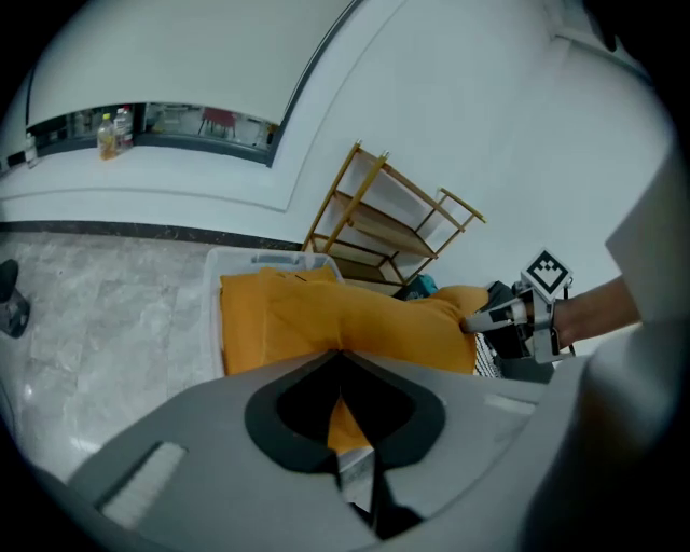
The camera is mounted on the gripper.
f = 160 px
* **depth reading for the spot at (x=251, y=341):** 333 millimetres
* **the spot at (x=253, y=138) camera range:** 646 millimetres
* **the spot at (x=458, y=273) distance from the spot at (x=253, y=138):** 1462 millimetres
